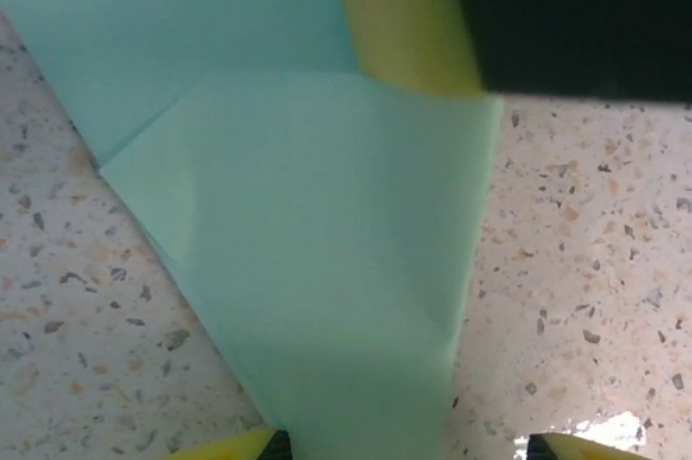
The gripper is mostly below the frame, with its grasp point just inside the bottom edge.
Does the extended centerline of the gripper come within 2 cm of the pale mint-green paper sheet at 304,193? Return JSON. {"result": false}
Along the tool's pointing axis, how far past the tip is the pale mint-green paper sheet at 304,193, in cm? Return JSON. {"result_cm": 3.1}
